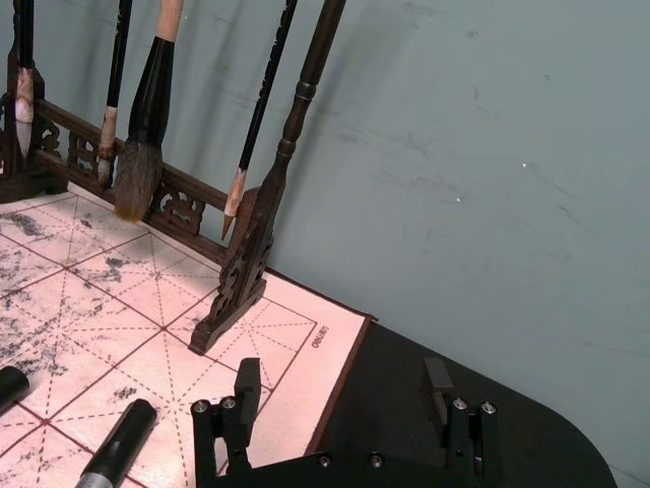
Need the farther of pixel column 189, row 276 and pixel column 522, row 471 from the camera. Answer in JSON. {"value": "pixel column 189, row 276"}
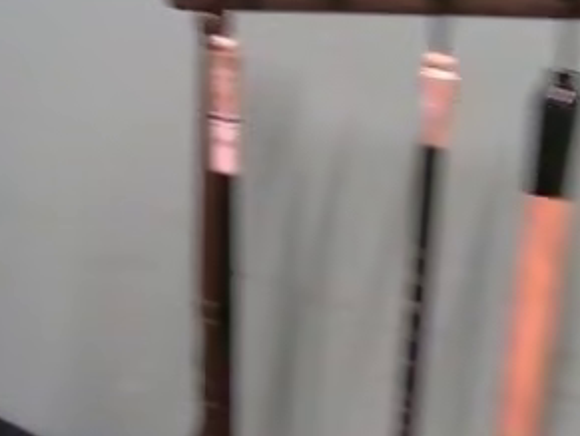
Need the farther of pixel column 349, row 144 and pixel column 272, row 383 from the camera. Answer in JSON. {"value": "pixel column 272, row 383"}
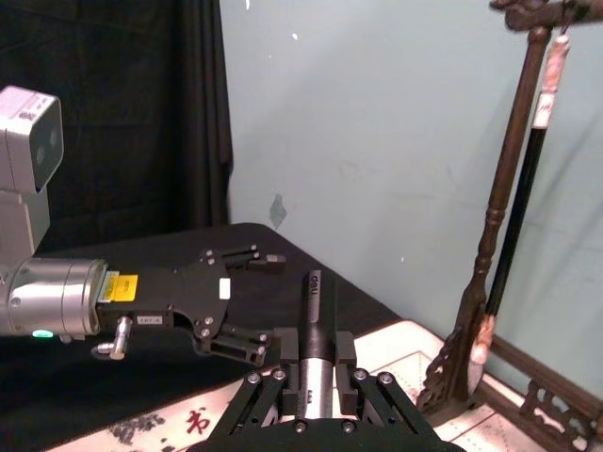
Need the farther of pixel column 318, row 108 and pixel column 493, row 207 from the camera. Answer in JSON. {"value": "pixel column 318, row 108"}
